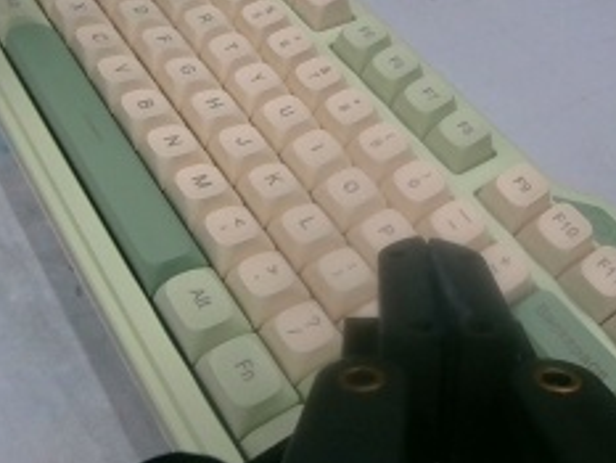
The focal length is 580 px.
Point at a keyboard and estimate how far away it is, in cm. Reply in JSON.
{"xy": [247, 141], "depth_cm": 18.1}
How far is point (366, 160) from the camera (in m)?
0.184
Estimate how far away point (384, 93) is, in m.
0.204
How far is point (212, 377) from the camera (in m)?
0.139
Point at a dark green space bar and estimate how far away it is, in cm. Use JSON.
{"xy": [157, 244], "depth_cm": 15.6}
